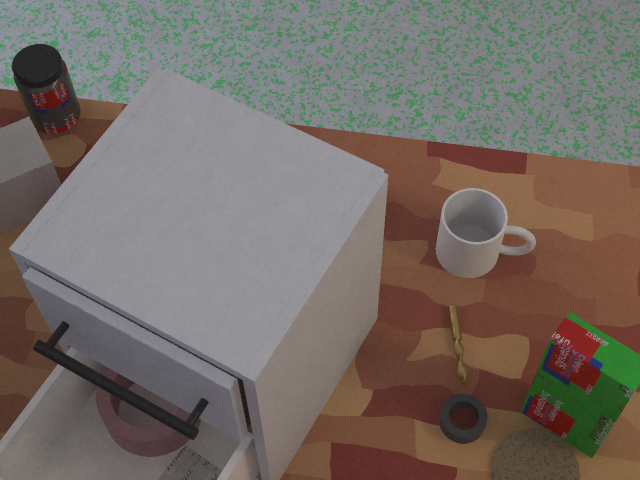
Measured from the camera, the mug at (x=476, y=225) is 49.6 inches away.
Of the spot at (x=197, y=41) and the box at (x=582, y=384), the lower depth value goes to the box at (x=582, y=384).
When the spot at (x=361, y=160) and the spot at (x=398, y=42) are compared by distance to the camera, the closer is the spot at (x=361, y=160).
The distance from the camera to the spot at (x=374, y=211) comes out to 38.1 inches.
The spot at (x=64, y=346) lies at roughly 42.7 inches from the camera.
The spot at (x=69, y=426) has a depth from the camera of 44.5 inches.
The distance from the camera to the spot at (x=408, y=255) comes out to 49.1 inches.
